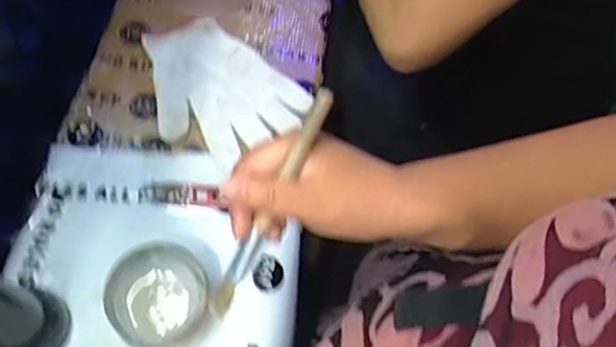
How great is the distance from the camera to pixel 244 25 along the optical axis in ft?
2.224

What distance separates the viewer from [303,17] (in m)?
0.684

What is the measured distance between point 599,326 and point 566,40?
45.5 centimetres

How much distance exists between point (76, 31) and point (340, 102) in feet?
1.206

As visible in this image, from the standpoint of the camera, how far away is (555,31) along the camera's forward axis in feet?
1.885

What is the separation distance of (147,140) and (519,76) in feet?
1.393

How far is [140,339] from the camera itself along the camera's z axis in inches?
17.57

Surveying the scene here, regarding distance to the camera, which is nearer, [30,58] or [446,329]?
[446,329]

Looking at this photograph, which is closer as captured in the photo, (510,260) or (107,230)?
(510,260)

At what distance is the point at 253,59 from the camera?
0.628m

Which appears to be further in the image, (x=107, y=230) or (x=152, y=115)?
(x=152, y=115)

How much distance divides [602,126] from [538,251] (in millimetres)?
171

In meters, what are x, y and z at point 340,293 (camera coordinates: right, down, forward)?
(0.038, 0.140, 0.656)

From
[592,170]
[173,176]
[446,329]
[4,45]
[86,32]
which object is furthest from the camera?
[86,32]

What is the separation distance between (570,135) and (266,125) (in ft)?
1.023

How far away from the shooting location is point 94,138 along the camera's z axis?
571 mm

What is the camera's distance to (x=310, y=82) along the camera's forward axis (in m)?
0.645

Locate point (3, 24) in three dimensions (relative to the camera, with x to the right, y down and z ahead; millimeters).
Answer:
(-352, -172, 658)

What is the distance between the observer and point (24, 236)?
0.513m

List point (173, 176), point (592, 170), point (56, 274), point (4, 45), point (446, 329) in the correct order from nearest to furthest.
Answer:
point (446, 329), point (592, 170), point (56, 274), point (173, 176), point (4, 45)

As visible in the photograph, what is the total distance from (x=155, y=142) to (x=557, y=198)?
387 mm

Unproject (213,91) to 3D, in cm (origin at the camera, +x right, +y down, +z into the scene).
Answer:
(-10.1, -8.8, 60.7)

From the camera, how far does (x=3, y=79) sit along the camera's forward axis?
64.5cm
